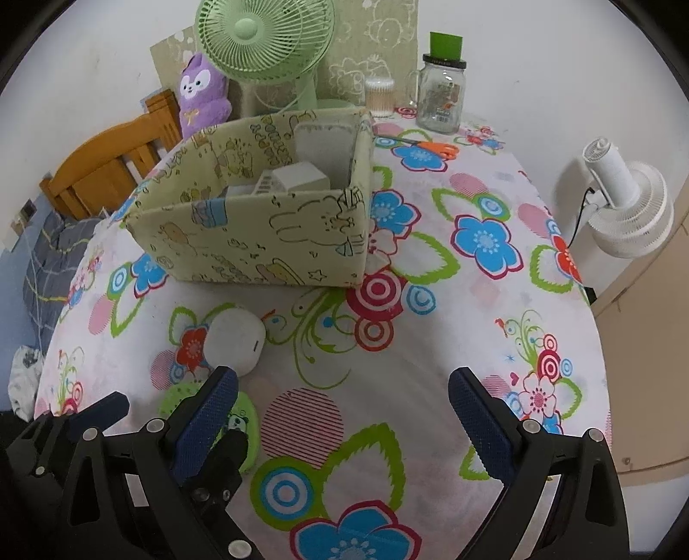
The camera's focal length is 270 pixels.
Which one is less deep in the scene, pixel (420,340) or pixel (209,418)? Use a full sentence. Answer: In this photo, of pixel (420,340) and pixel (209,418), the one closer to the camera is pixel (209,418).
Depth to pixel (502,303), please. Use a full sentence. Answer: The range from the camera to pixel (502,303) is 7.9 inches.
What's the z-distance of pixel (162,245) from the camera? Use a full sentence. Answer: The range from the camera to pixel (162,245) is 7.2 inches.
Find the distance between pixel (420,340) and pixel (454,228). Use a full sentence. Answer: From pixel (420,340) to pixel (454,228) it is 5.1 inches.
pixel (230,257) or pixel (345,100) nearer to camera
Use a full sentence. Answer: Of pixel (345,100) and pixel (230,257), the one nearer the lens is pixel (230,257).
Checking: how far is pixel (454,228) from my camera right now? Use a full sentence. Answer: Pixel (454,228) is at a depth of 9.9 inches.
